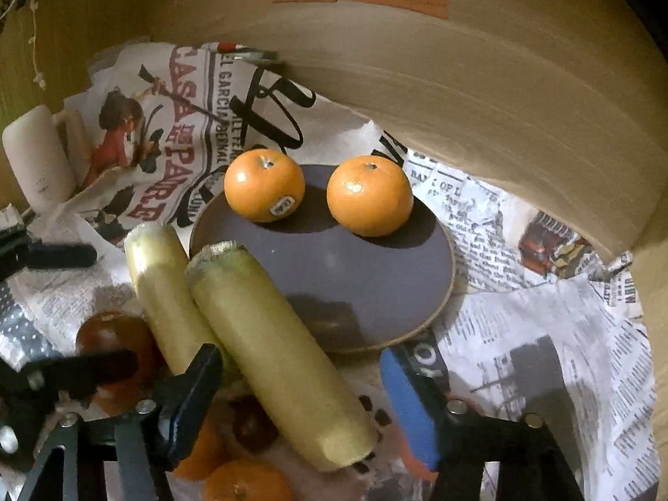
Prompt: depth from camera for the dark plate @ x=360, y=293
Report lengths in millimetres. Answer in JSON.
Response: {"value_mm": 184}

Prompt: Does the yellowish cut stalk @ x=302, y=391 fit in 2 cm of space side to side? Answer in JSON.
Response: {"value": false}

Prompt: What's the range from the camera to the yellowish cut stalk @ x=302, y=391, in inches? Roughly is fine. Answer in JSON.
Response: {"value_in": 4}

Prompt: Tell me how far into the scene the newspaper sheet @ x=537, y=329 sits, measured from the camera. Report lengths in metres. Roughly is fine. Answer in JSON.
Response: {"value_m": 0.17}

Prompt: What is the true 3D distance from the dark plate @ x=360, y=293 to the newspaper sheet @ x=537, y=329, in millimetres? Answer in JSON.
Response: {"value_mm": 155}

